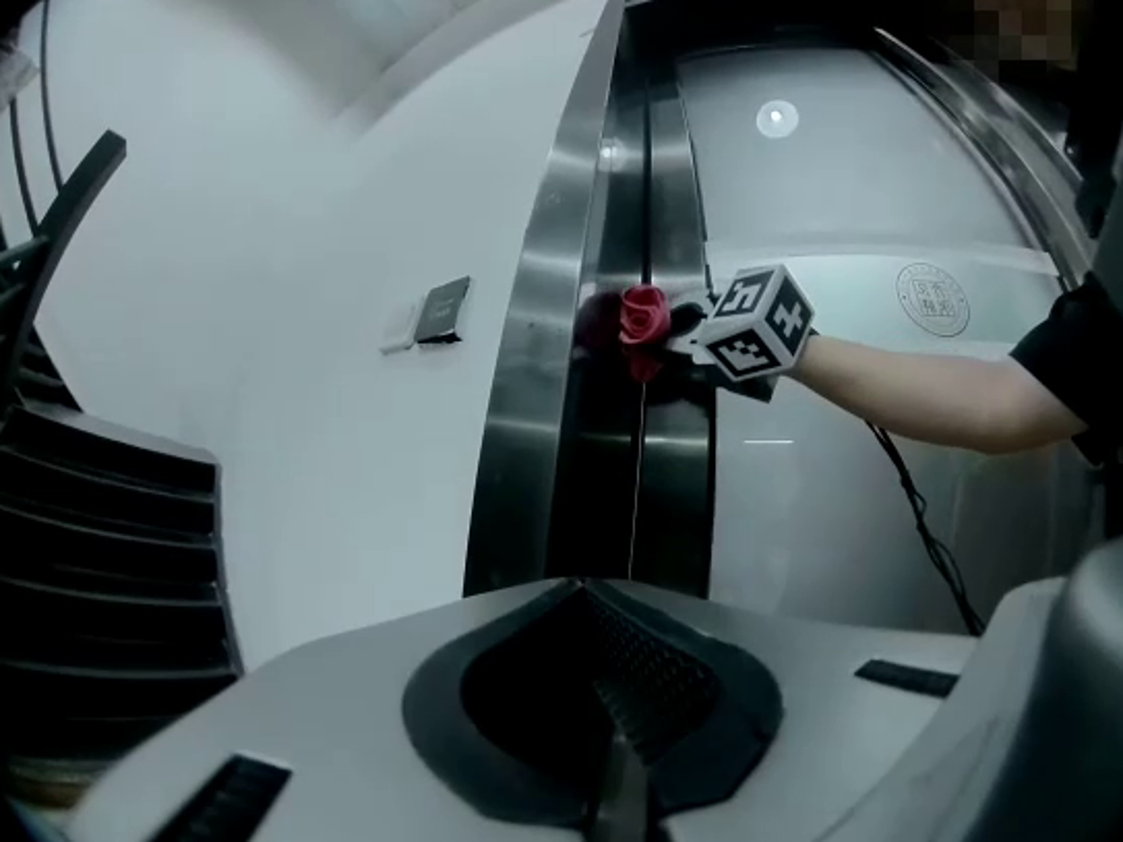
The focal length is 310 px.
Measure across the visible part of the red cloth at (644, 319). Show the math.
Physical span ≈ 11.7 cm
Endpoints: (644, 286), (644, 381)
Apparent span = 381 - 286 = 95 px
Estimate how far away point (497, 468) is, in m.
0.23
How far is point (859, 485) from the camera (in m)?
0.29
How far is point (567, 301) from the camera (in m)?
0.26
